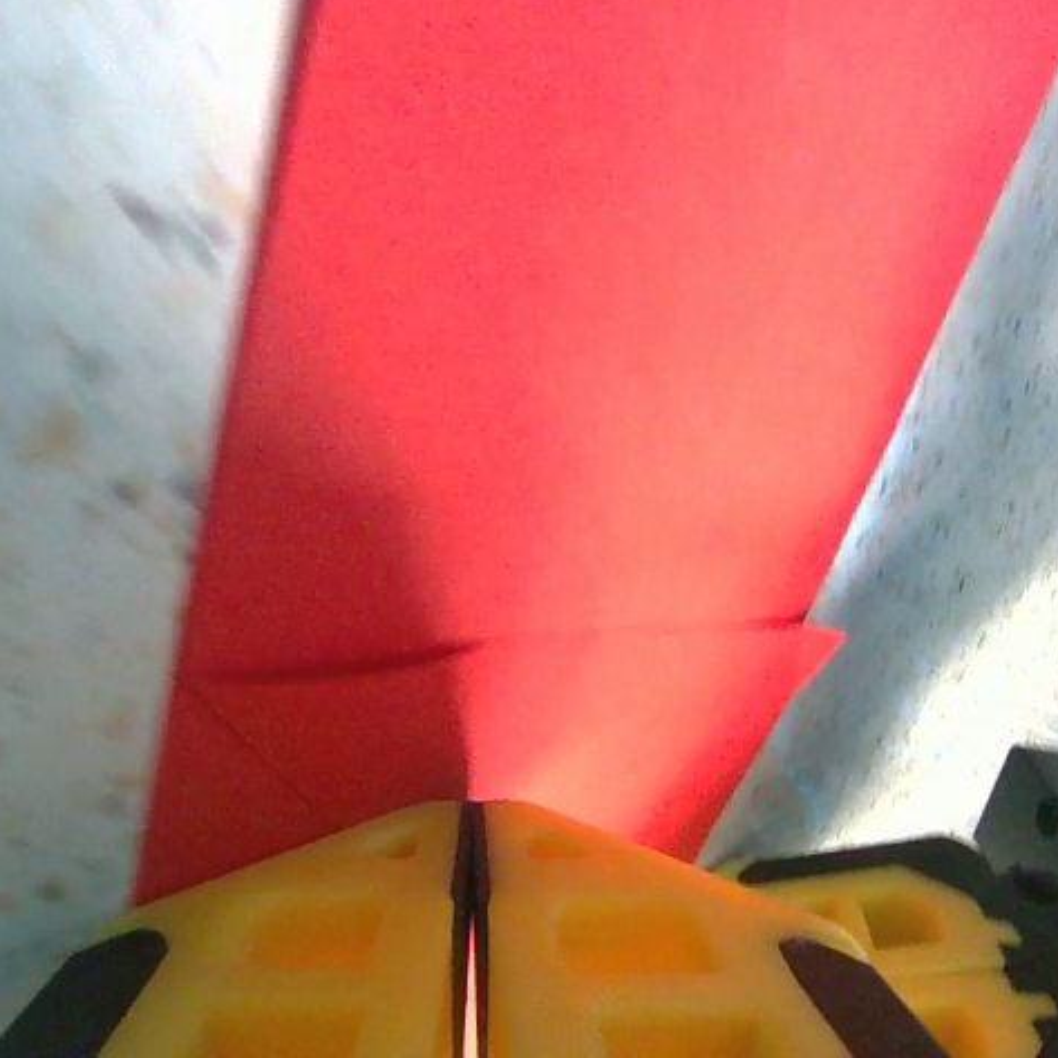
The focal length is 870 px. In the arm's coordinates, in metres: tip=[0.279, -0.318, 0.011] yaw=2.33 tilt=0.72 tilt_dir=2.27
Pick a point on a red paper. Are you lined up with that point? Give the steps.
Red paper: at (616, 253)
Going straight down, the gripper lands at: (458, 828)
Offset right in the picture ≈ 0.018 m
Offset up in the picture ≈ 0.058 m
Picture right, in the arm's axes = (cos(yaw), sin(yaw)) = (cos(2.33), sin(2.33)) = (-0.688, 0.725)
Picture up, in the arm's axes = (-sin(yaw), cos(yaw)) = (-0.725, -0.688)
Move = offset right · picture right + offset up · picture up = 0.018 · (-0.688, 0.725) + 0.058 · (-0.725, -0.688) = (-0.054, -0.027) m
Target = tip + move = (0.279, -0.318) + (-0.054, -0.027) = (0.225, -0.345) m
Length of the move = √((-0.054)² + (-0.027)²) = 0.060 m
Lined up (within 0.02 m)? 0.060 ≥ 0.02, so no
